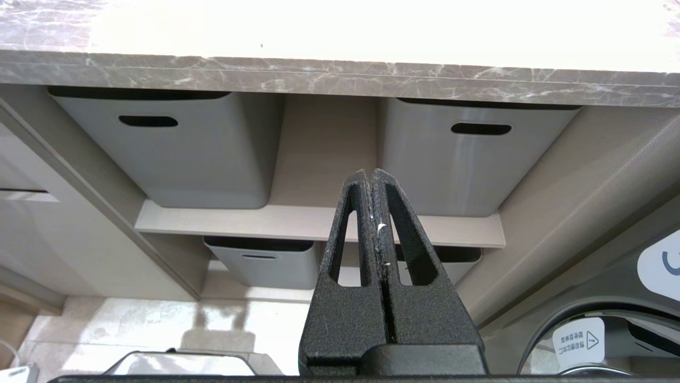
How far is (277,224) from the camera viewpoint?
65.1 centimetres

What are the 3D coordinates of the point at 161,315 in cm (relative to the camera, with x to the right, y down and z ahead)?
(-51.1, 36.1, 96.8)

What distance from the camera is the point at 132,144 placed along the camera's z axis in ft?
1.621

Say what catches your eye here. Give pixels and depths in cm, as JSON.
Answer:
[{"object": "grey tubs", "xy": [175, 148], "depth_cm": 50.0}]

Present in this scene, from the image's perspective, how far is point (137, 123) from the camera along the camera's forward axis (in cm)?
47.4

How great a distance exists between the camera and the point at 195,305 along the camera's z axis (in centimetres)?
98.7

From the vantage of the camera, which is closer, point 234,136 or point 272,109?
point 234,136

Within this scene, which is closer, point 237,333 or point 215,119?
point 215,119

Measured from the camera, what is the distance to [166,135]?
0.473m

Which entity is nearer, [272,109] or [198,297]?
[272,109]

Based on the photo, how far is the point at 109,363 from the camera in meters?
0.897

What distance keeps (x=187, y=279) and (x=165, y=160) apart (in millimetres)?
458

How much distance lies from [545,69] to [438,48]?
0.278ft

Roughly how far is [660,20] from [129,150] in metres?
0.641

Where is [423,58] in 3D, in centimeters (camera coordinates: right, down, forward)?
(6.4, -10.2, 26.9)

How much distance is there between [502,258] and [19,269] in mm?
1096

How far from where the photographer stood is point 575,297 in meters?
0.457

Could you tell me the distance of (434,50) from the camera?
0.905 ft
